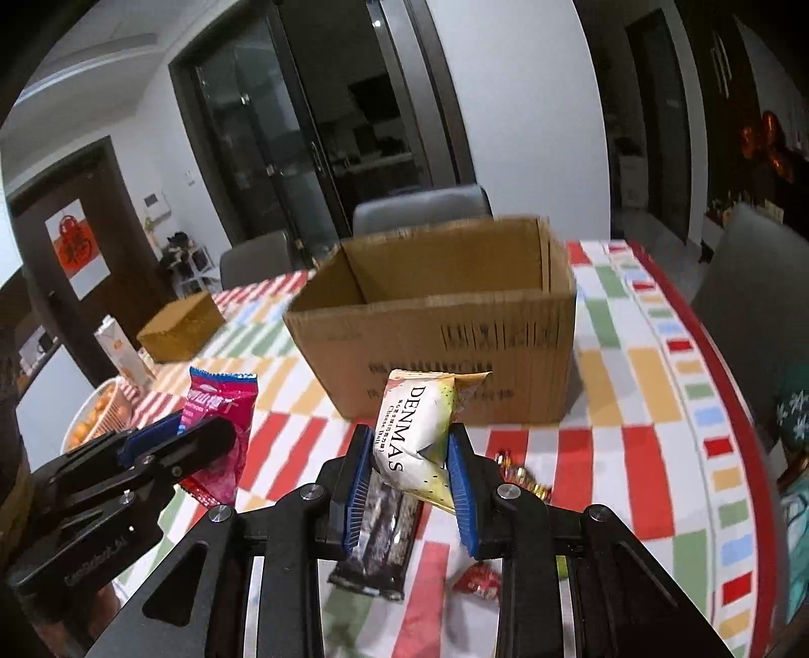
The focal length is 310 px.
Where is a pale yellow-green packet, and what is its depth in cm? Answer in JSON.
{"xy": [419, 403], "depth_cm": 11.4}
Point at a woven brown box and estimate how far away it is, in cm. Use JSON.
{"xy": [181, 330], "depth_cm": 56.7}
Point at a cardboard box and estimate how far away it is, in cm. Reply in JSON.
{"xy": [347, 325], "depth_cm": 23.8}
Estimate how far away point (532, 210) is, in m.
1.21
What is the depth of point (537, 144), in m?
1.00
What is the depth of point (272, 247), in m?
0.84
